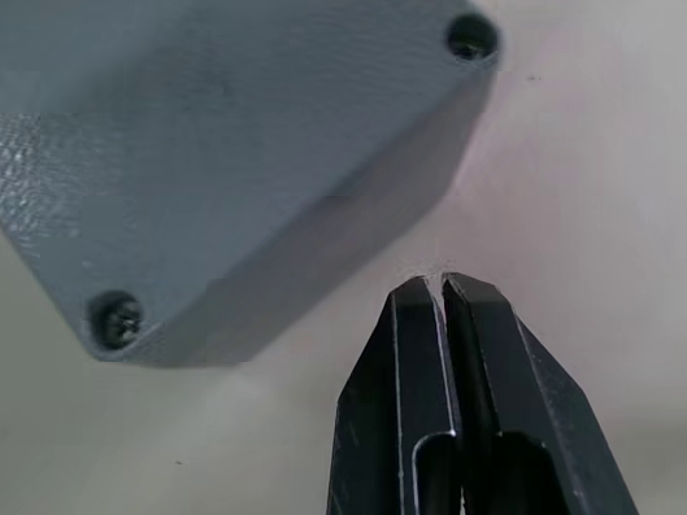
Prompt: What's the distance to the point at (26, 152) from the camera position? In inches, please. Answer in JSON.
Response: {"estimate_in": 2.9}

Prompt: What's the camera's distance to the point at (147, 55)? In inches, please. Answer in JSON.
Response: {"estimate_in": 2.9}

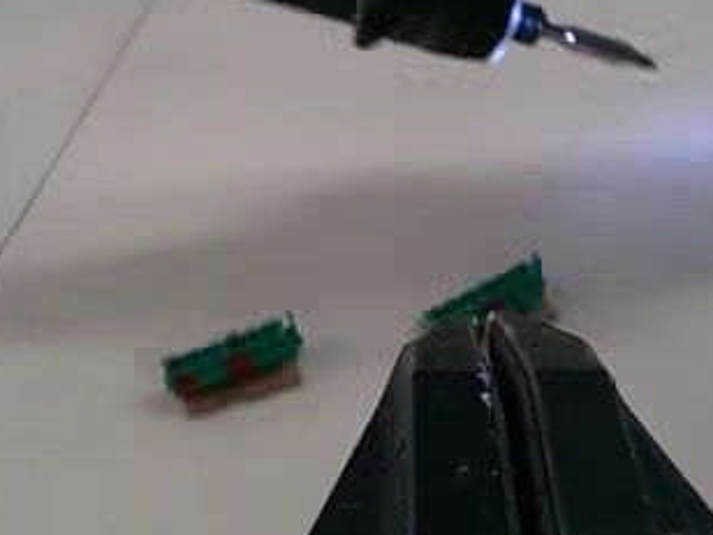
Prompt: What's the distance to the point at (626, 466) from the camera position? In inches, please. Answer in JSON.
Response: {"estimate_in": 2.6}

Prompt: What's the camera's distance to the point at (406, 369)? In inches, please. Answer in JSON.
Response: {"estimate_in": 3.1}

